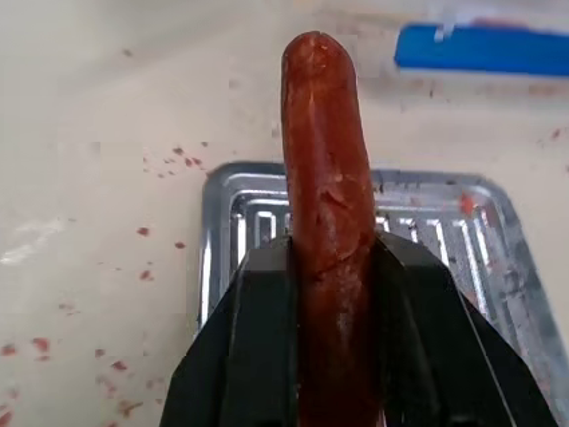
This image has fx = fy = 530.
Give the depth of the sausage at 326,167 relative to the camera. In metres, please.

0.089

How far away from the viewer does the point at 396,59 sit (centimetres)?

24.0

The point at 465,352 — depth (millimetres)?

64

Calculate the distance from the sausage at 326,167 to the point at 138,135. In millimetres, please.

165

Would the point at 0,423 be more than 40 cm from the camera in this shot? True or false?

False

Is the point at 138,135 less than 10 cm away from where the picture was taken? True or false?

False

